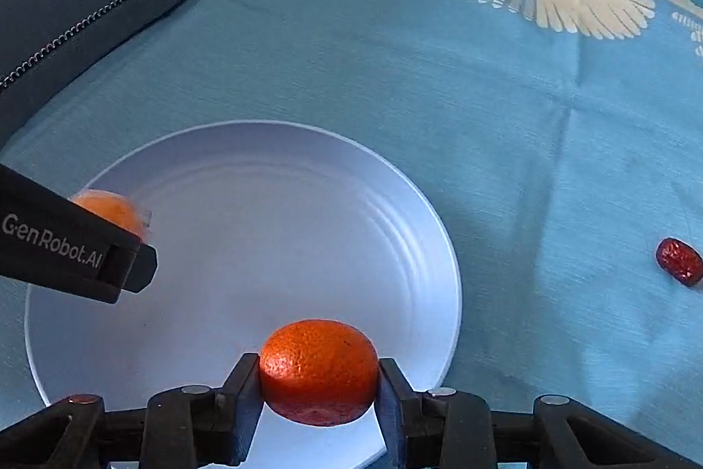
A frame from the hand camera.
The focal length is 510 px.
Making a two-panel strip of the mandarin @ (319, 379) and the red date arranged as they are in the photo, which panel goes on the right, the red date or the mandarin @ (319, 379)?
the red date
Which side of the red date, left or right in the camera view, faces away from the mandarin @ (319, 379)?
right
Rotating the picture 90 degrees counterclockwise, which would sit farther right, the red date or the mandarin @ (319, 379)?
the mandarin
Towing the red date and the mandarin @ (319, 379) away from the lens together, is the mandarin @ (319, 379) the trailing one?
yes
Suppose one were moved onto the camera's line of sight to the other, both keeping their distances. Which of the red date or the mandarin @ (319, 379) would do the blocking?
the mandarin
